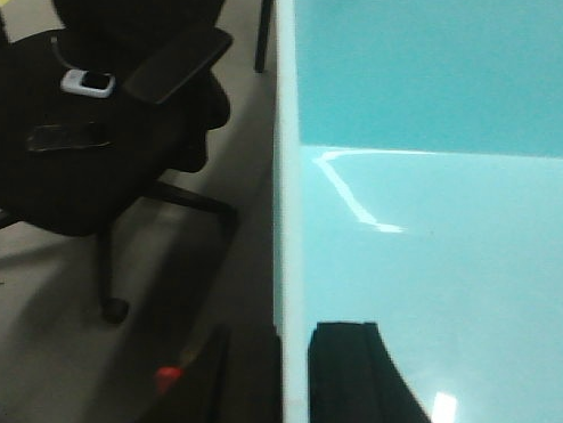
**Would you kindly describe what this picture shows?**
A dark chair with a couple of small items on its seat stands on a grey floor, beside a large, shiny, pale blue-green surface.

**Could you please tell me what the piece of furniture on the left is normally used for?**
Sitting on, often at a desk.

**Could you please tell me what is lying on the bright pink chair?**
The chair is actually black, and a small white item and a dark item are lying on its seat.

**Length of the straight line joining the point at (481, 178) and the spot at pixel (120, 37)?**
approx 1116 mm

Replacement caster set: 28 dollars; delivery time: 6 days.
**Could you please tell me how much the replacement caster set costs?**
28 dollars.

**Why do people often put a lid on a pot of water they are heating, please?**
A lid keeps the heat in, so the water boils sooner.

